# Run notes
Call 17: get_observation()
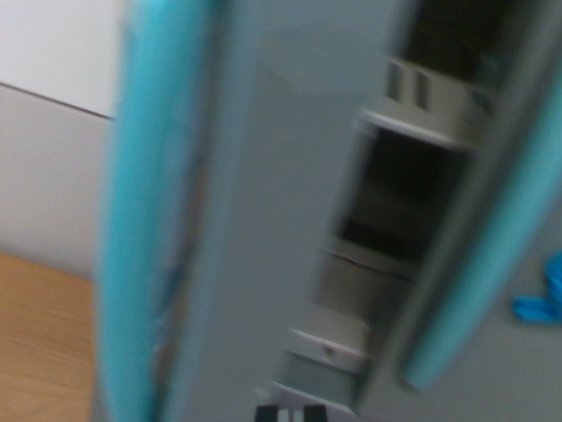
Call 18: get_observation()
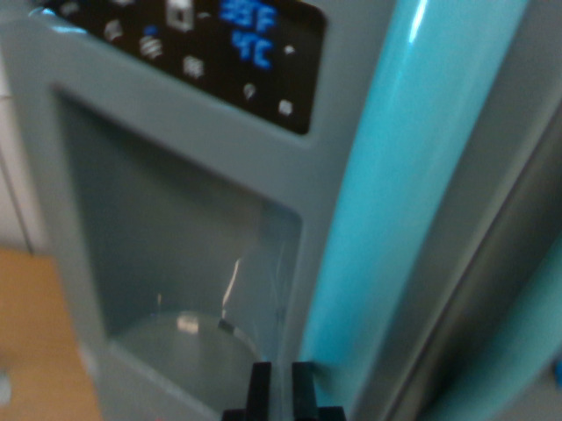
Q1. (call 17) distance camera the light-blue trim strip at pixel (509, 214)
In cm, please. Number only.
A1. 28.0

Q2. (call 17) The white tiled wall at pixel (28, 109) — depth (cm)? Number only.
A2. 60.0

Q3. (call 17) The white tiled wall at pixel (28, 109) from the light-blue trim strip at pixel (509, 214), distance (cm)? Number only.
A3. 47.1

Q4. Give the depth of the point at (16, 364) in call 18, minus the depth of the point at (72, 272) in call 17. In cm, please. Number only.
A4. -22.3

